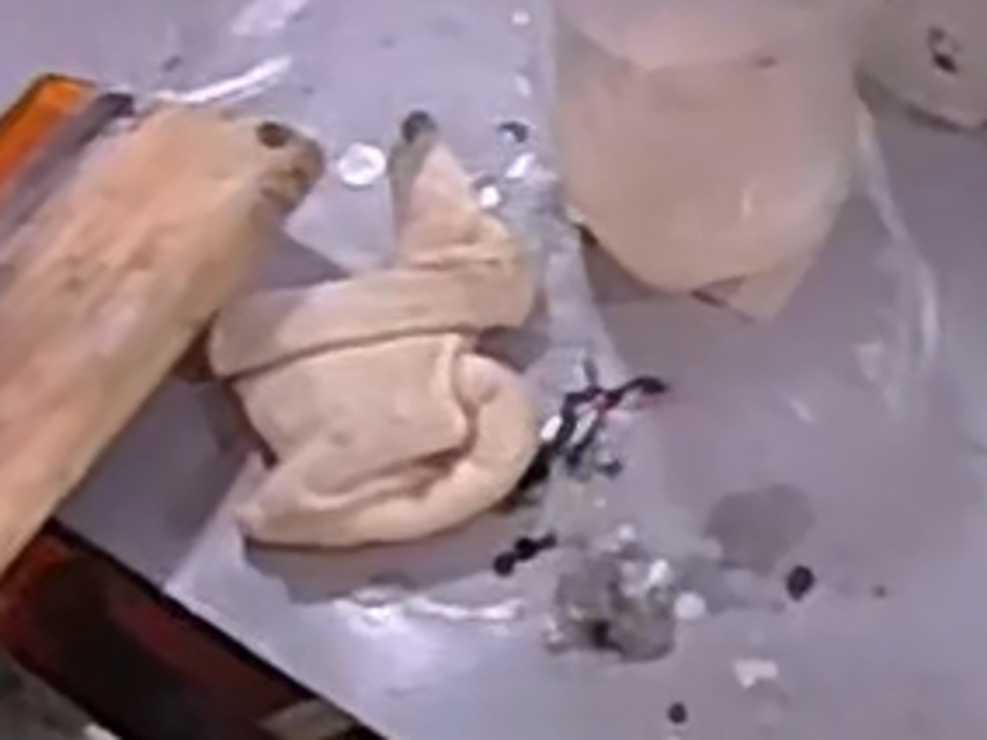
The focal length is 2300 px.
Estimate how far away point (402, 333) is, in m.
0.658
